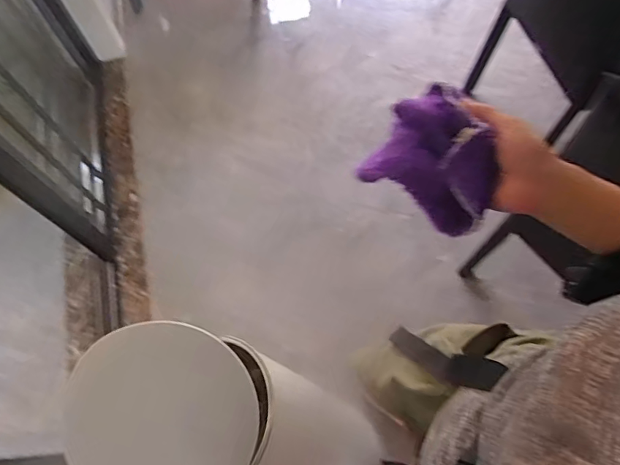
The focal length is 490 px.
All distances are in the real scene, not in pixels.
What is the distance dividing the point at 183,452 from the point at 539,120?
1.503 meters

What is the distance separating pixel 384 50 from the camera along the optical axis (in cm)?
163.3

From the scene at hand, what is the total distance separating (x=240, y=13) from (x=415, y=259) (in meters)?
1.095

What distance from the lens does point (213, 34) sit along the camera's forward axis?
1733mm

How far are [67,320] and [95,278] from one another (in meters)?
0.145

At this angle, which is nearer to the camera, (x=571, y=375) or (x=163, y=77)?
(x=571, y=375)

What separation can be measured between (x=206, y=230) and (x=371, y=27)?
892 millimetres

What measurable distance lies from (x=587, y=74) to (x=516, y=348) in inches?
34.04

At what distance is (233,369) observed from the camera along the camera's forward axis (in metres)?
0.325

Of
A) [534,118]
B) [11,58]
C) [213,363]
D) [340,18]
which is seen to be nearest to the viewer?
[213,363]

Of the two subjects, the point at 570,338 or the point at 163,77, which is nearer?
the point at 570,338

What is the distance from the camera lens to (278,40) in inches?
66.92

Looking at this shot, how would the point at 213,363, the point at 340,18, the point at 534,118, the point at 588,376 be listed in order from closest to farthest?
the point at 588,376, the point at 213,363, the point at 534,118, the point at 340,18

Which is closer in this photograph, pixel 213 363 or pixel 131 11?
pixel 213 363

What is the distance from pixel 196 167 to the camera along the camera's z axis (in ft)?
5.081

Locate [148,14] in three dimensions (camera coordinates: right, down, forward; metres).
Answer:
(-0.618, -0.828, 1.832)

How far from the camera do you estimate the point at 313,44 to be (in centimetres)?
165.1

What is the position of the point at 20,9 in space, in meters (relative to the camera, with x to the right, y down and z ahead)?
(-0.780, -0.599, 1.281)

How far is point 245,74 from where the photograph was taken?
165.6 cm

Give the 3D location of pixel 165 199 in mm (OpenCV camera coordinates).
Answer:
(-448, -103, 1492)

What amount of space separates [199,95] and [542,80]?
108.8 cm

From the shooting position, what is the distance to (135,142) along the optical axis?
157.1 cm

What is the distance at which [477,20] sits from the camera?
1605 mm
